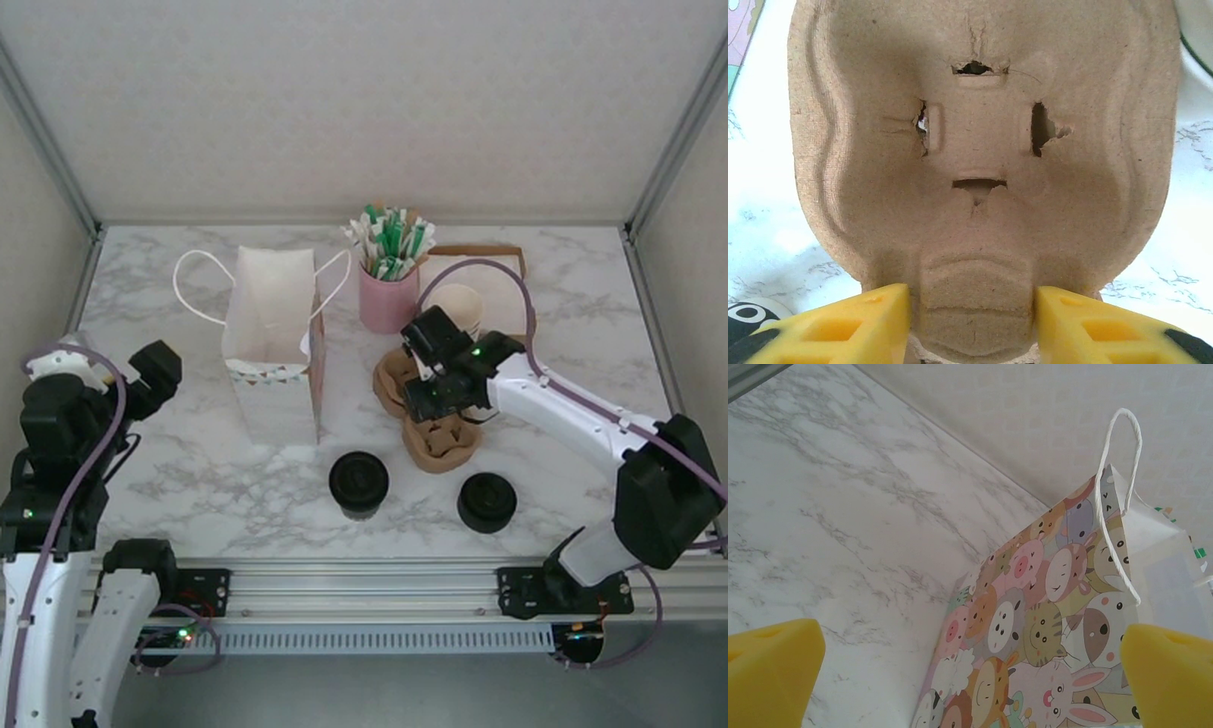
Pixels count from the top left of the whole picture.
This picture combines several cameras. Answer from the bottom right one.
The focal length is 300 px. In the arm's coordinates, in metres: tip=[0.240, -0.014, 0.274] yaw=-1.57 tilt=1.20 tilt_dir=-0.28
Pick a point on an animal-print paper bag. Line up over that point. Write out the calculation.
Animal-print paper bag: pixel (1031, 622)
Spot straight below the gripper: (813, 706)
Gap right in the picture: about 0.119 m
Gap up in the picture: about 0.056 m
Picture right, in the arm's axes = (cos(yaw), sin(yaw)) = (cos(-1.57), sin(-1.57)) = (0.001, -1.000)
Picture up, in the arm's axes = (-sin(yaw), cos(yaw)) = (1.000, 0.001)
Move = gap right * picture right + gap up * picture up = 0.119 * (0.001, -1.000) + 0.056 * (1.000, 0.001) = (0.056, -0.119) m
Target = tip + move = (0.240, -0.014) + (0.056, -0.119) = (0.296, -0.133) m
Length of the move = sqrt(0.056^2 + (-0.119)^2) = 0.132 m
Lined up already (within 0.02 m)? 0.132 >= 0.02, so no
